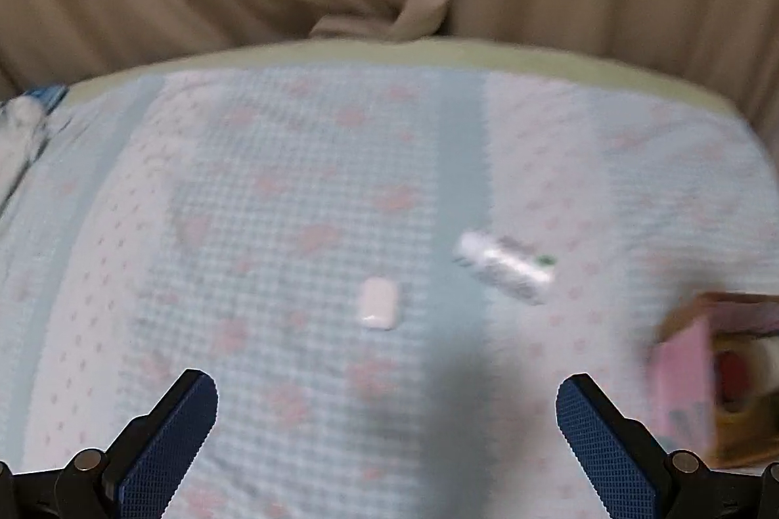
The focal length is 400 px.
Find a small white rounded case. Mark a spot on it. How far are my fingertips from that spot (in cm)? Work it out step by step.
Where the fingertips would meet: pixel (385, 370), depth ≈ 13.1 cm
Small white rounded case: pixel (379, 303), depth ≈ 44.4 cm
Ahead = object depth - fingertip depth = 44.4 - 13.1 = 31.3 cm
Right of the fingertips ≈ -0.7 cm
Down from the fingertips ≈ 0.7 cm
Straight-line distance = sqrt(ahead^2 + right^2 + down^2) = sqrt(31.3^2 + (-0.7)^2 + 0.7^2) = 31.3 cm
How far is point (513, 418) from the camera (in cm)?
37.7
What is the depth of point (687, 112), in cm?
58.7
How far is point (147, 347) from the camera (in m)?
0.433
